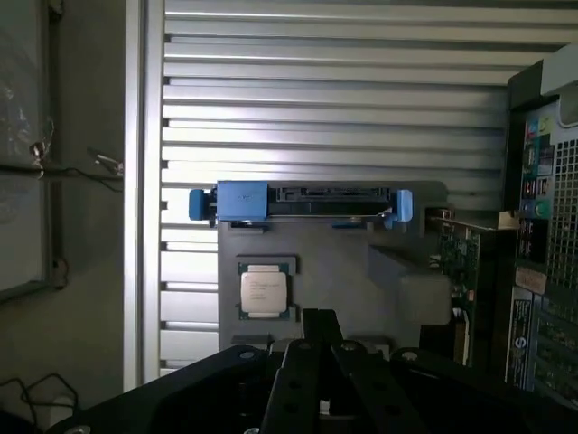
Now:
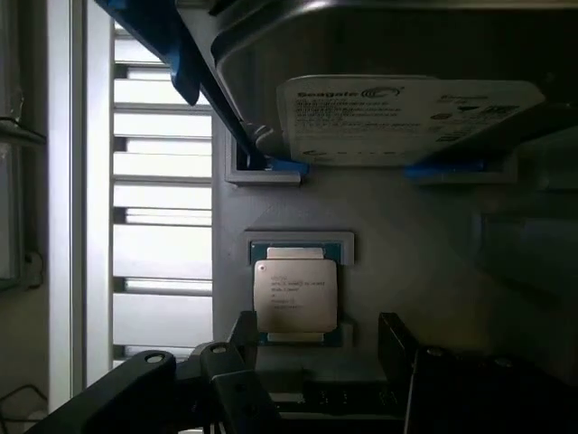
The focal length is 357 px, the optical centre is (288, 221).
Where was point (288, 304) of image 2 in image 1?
[259, 296]
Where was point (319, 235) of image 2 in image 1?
[277, 258]
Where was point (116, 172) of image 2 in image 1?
[162, 221]
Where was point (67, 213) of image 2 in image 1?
[134, 245]
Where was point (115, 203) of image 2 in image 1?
[162, 239]
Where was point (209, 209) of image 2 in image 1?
[216, 242]
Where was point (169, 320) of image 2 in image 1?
[192, 306]
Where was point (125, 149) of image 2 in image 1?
[167, 208]
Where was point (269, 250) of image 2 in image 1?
[249, 266]
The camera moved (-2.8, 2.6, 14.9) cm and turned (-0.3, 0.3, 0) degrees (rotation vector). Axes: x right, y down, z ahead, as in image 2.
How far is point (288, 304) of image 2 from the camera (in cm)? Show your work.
Same point in image 1: (259, 296)
Lens distortion: small
Without the rotation = (259, 296) rotated by (0.3, -0.3, 0) degrees = (257, 294)
Disparity in x = 257 − 288 = -31 px
Pixels from centre = 257 − 288 = -31 px
Depth = (focal length × move right − pixels from centre × move ahead) ÷ disparity = (357 × (-2.8) − (-31) × 14.9) ÷ (-31) = (-999.6 − (-461.9)) ÷ (-31) = -537.7 ÷ (-31) = 17.3 cm
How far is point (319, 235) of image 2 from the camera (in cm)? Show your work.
Same point in image 1: (277, 258)
Lens distortion: small
Without the rotation = (277, 258) rotated by (0.3, -0.3, 0) degrees = (275, 256)
Disparity in x = 275 − 319 = -44 px
Pixels from centre = 275 − 288 = -13 px
Depth = (focal length × move right − pixels from centre × move ahead) ÷ disparity = (357 × (-2.8) − (-13) × 14.9) ÷ (-44) = (-999.6 − (-193.7)) ÷ (-44) = -805.9 ÷ (-44) = 18.3 cm
